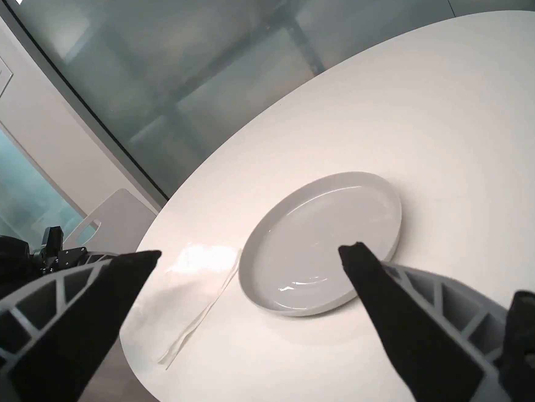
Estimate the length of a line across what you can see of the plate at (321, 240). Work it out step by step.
Real size ≈ 18.1 cm
Opposite edges: (262, 308), (382, 178)
Apparent size = √((382 − 262)² + (308 − 178)²) = 177 px
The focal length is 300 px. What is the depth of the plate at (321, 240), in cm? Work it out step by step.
Depth = focal length × real size / apparent size = 300 × 18.1 / 177 = 30.7 cm
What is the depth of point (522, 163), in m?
0.22
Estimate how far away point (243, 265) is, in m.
0.34
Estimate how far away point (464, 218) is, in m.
0.23
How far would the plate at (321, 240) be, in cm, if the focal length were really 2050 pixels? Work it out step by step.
Depth = focal length × real size / apparent size = 2050 × 18.1 / 177 = 209.6 cm
